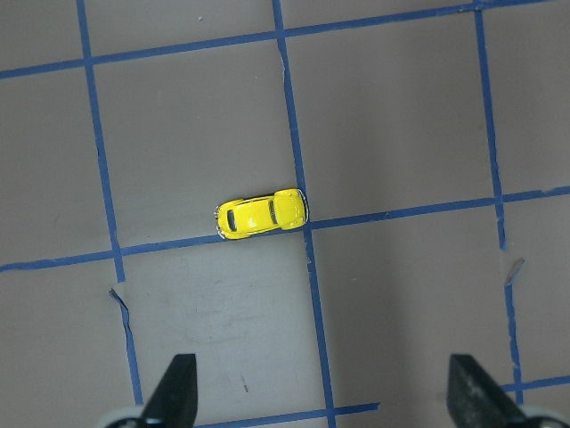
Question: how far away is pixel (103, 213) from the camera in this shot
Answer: 0.516m.

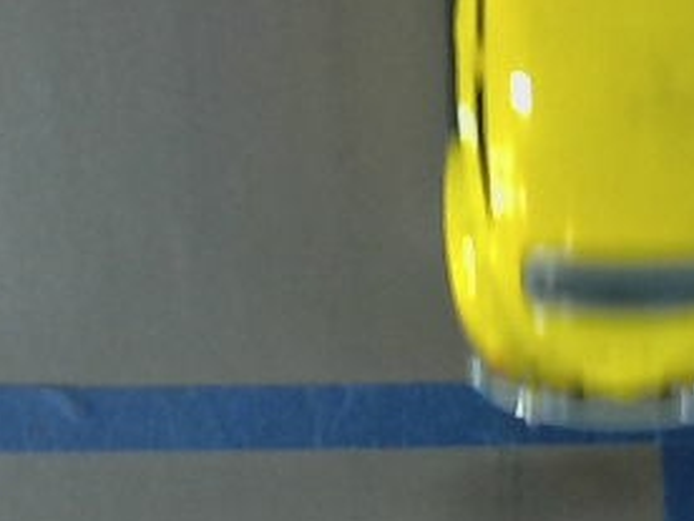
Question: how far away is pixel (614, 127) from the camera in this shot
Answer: 0.122m.

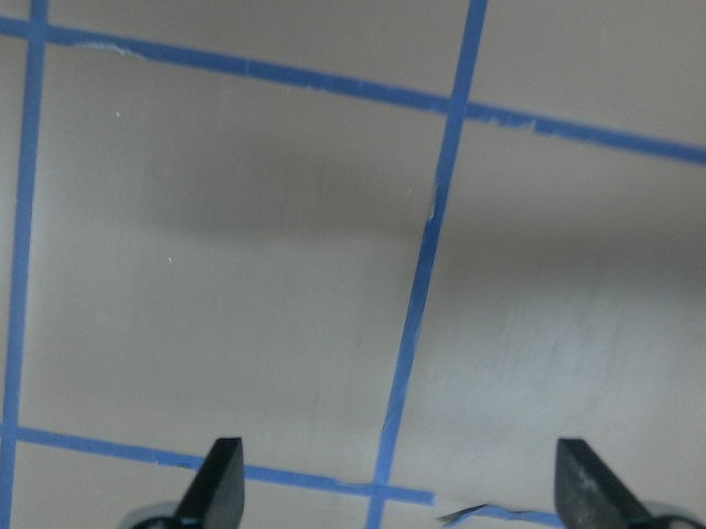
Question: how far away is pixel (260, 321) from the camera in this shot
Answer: 0.357m.

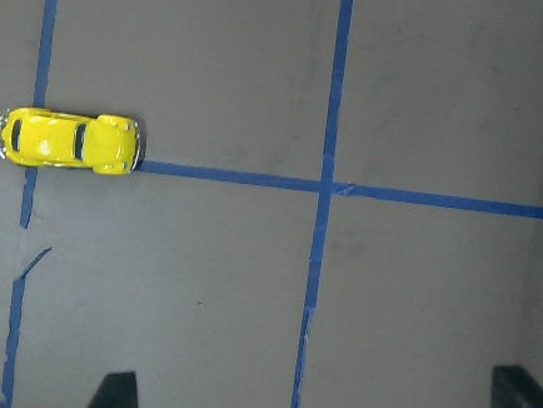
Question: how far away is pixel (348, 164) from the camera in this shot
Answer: 0.482m.

